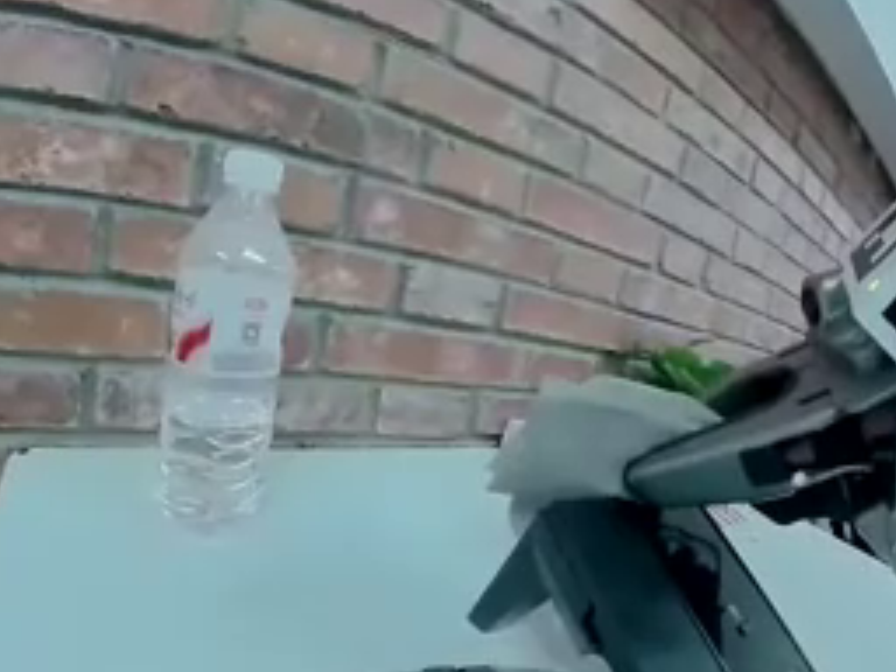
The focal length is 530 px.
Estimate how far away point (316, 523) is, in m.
0.364
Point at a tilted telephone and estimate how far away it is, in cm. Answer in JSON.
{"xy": [705, 621], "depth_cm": 22.1}
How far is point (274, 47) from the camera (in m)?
0.339
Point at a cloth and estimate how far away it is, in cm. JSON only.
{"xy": [579, 449], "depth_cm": 25.8}
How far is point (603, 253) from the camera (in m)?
0.596
